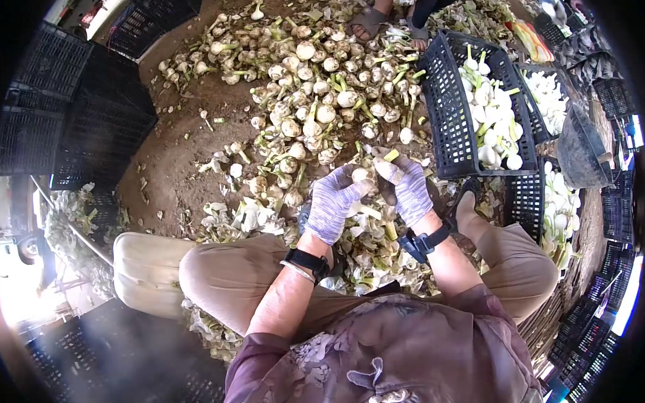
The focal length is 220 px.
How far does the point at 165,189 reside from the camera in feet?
2.33

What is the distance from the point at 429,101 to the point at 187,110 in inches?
36.01

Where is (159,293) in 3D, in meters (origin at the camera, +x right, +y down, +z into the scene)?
(-0.582, 0.331, 0.554)

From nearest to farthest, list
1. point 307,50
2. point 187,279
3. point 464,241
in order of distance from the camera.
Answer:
point 187,279, point 307,50, point 464,241

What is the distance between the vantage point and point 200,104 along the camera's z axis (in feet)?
2.24

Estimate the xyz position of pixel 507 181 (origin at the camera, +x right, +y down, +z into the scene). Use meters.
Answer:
(0.733, -0.077, 0.616)

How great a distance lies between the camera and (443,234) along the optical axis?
1.032 ft

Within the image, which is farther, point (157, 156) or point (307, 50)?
point (157, 156)

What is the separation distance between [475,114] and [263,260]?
67.8 centimetres

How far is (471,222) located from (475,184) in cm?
16.1

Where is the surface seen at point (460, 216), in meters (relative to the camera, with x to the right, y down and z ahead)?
(0.431, 0.048, 0.571)

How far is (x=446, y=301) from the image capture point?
294 mm

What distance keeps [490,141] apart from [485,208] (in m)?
0.26

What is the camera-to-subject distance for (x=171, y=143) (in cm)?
69.8

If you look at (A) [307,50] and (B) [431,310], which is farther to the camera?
(A) [307,50]

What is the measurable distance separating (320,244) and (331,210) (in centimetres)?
5.6

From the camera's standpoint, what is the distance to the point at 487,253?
1.376 feet

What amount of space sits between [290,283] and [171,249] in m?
0.55

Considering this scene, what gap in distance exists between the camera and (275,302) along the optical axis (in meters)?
0.30

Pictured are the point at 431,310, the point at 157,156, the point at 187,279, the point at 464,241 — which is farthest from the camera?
the point at 157,156

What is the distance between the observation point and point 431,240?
0.31m

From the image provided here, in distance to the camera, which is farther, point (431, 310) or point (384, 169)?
point (384, 169)

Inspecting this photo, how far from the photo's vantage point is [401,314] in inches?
9.43
